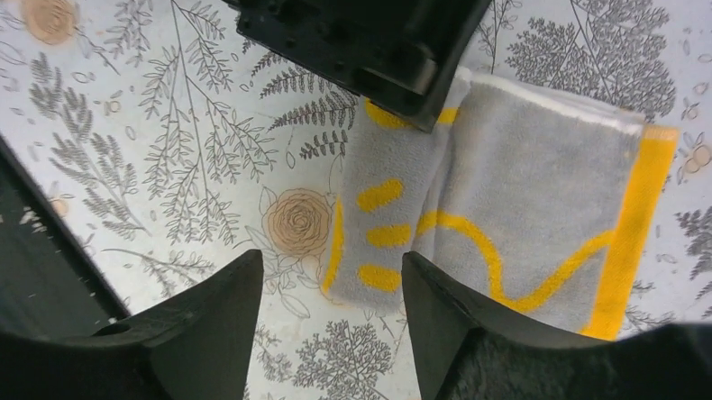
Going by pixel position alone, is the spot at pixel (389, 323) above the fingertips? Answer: No.
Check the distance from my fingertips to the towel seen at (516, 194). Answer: Around 120 mm.
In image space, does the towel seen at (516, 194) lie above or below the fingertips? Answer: Above.
